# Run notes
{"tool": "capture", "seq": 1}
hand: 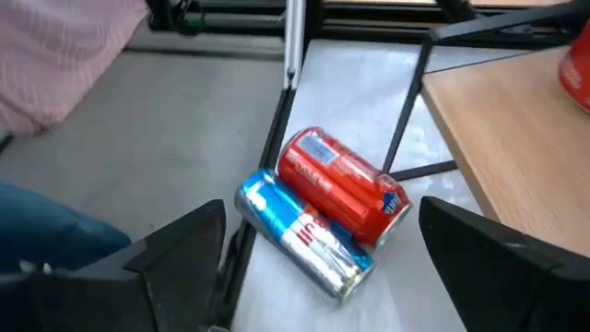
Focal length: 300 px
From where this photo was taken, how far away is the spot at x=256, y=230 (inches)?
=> ~12.2 inches.
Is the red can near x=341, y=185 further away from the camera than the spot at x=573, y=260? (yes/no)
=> Yes.
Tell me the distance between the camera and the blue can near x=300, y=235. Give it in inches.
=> ~9.8 inches.
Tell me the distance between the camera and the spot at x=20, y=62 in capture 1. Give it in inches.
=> ~58.0 inches.
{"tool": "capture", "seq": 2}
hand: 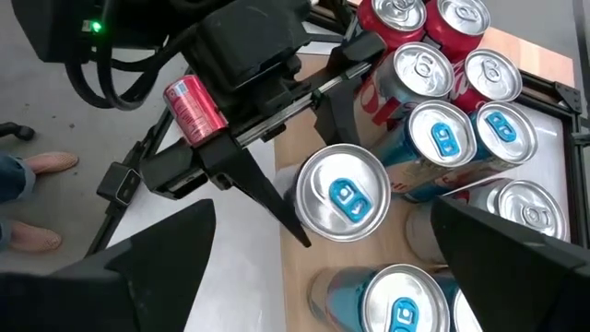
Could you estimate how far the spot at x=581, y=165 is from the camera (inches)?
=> ~22.6 inches.
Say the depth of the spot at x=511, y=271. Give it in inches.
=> ~2.9 inches.
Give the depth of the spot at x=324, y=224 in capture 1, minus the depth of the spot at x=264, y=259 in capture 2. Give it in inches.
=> -6.6 inches.
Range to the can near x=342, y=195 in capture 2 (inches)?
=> ~6.3 inches.
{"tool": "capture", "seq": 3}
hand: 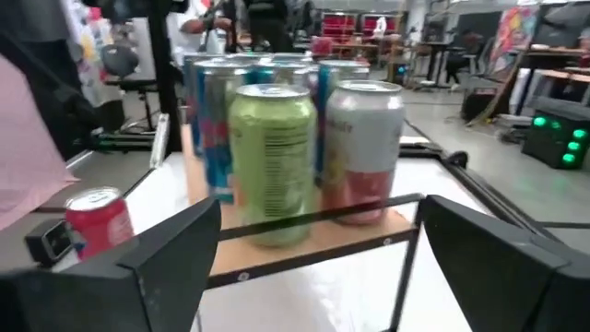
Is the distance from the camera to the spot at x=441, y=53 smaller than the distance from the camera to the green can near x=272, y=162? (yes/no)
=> No.
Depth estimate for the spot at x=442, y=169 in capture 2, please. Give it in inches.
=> ~8.1 inches.
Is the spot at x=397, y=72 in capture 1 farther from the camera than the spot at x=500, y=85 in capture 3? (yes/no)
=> No.
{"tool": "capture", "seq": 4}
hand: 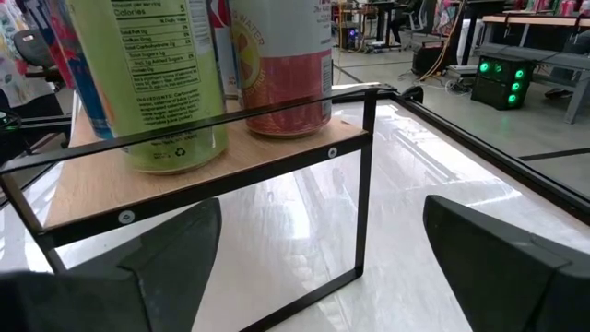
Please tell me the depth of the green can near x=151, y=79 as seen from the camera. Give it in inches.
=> ~5.8 inches.
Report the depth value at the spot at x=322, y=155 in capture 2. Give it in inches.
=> ~6.5 inches.
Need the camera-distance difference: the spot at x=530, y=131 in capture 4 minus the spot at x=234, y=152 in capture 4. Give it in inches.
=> ~99.2 inches.
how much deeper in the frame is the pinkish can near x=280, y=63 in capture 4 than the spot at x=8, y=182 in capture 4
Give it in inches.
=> ~2.3 inches.
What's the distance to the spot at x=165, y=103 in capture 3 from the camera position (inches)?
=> ~31.0 inches.
